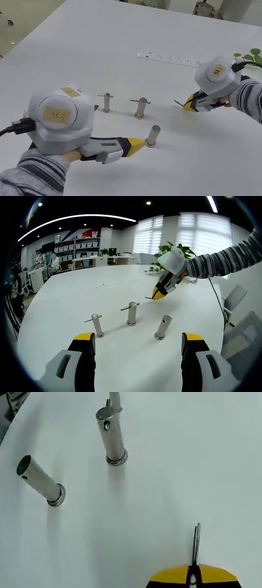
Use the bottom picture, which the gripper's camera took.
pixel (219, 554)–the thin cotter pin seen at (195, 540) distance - 1 inch
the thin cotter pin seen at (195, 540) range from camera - 5 inches
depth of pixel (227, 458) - 7 inches
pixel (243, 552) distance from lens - 5 inches
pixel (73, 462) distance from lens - 8 inches
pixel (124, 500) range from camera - 6 inches
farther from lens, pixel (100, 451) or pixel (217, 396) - Pixel (217, 396)
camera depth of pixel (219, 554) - 5 inches
